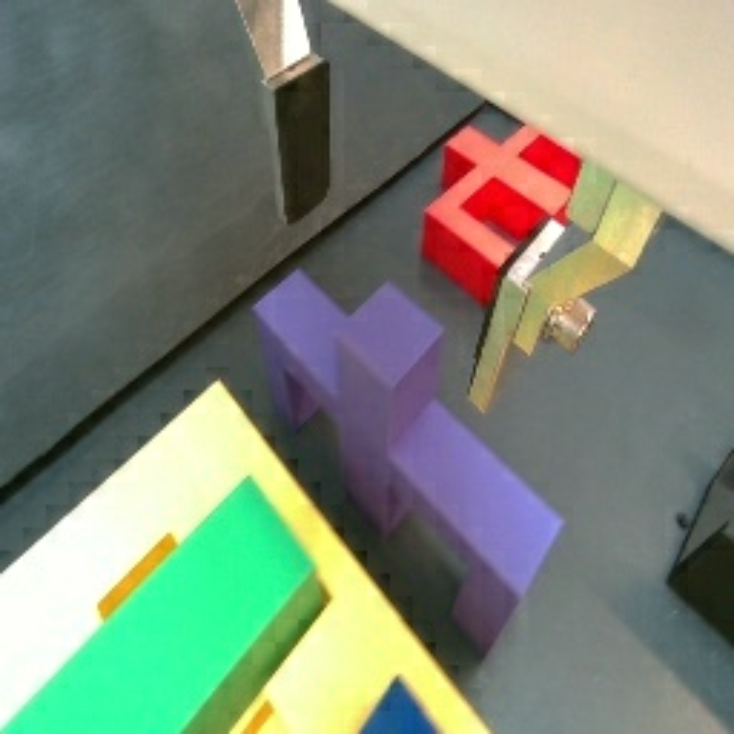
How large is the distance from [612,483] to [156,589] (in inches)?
9.16

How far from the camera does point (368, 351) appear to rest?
0.547ft

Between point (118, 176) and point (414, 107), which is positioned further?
point (414, 107)

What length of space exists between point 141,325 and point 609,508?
28.5 cm

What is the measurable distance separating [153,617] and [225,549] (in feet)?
0.085

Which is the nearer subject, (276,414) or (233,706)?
(233,706)

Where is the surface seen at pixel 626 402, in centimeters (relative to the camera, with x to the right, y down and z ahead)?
(16.6, 1.5, 27.5)

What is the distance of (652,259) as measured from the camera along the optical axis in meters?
0.338

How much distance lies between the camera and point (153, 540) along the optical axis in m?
0.181

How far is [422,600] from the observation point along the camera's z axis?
22.1 centimetres

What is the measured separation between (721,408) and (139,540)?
326 mm

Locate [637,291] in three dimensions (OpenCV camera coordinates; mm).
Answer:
(202, -43, 321)

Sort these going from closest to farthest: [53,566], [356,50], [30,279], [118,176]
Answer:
[53,566], [30,279], [118,176], [356,50]

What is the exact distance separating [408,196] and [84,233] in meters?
0.241

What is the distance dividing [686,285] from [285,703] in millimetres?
341

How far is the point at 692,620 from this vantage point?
0.214 metres

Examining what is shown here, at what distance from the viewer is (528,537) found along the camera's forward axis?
166 millimetres

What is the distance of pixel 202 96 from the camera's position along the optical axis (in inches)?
11.71

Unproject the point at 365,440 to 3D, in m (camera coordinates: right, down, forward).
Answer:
(0.003, 0.023, 0.194)

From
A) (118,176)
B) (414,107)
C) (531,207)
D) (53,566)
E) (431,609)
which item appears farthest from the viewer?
(414,107)

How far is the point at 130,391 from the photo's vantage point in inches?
11.26

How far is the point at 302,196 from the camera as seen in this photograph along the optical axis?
0.451ft

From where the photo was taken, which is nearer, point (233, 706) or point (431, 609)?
point (233, 706)
